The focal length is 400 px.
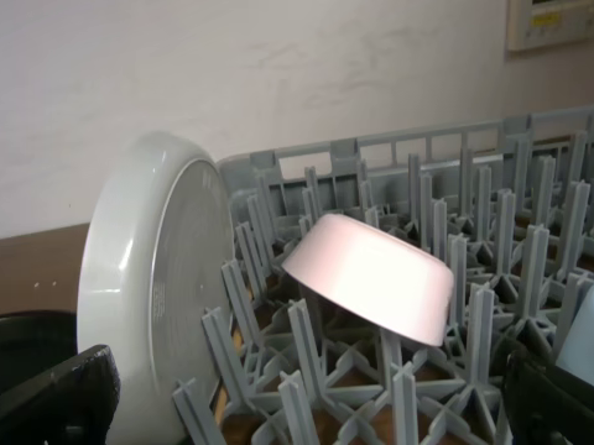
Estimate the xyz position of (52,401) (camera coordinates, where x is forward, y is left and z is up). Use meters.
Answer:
(0.073, 0.044, -0.032)

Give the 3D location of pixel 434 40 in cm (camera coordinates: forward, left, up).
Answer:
(54.9, -19.1, 25.3)

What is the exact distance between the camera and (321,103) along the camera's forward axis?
0.581 m

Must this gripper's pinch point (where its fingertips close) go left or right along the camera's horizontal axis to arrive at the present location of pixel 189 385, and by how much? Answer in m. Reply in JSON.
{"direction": "left", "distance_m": 0.055}

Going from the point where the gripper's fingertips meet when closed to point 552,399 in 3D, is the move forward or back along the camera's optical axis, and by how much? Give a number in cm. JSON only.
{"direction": "back", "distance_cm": 2.0}

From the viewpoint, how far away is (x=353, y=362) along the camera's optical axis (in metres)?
0.298

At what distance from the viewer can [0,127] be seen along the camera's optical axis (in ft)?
1.873

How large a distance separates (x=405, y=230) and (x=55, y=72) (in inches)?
19.84

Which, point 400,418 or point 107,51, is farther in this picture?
point 107,51

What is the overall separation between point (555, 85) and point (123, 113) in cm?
63.4

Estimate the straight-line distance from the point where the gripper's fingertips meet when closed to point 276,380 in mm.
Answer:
219

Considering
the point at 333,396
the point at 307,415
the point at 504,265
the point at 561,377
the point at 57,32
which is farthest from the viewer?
the point at 57,32

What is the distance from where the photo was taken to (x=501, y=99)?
23.28 inches

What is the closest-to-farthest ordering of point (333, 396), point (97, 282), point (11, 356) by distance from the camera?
point (97, 282), point (333, 396), point (11, 356)

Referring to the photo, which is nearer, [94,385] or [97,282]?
[94,385]

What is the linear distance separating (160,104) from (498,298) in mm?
491

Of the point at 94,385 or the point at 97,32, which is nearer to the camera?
the point at 94,385

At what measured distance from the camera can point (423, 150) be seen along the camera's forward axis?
1.612 ft

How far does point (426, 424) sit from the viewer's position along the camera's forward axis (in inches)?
9.81

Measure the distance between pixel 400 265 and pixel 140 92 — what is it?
18.63 inches

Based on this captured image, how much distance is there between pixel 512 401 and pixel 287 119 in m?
0.539

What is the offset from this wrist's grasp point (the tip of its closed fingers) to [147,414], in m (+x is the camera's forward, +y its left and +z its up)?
(0.102, 0.074, -0.059)

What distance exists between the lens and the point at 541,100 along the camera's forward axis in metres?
0.596

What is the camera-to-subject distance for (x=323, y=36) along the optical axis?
0.540m

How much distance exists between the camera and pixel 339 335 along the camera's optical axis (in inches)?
12.58

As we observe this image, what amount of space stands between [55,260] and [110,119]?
21.2 cm

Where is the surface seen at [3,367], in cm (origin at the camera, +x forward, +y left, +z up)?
(37.9, 27.6, -13.6)
